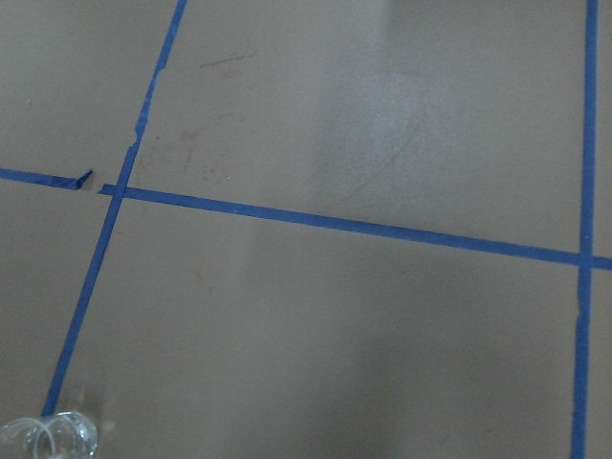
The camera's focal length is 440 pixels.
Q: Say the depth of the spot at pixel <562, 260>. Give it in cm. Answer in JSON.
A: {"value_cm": 35.4}
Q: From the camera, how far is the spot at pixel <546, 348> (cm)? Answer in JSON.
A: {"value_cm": 33.8}
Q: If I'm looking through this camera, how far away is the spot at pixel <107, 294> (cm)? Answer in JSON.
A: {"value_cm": 38.1}
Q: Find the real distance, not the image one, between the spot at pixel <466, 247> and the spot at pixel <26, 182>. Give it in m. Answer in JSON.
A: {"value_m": 0.406}
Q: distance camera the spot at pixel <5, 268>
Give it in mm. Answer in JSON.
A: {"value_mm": 397}
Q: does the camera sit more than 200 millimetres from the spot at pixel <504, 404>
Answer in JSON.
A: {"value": true}
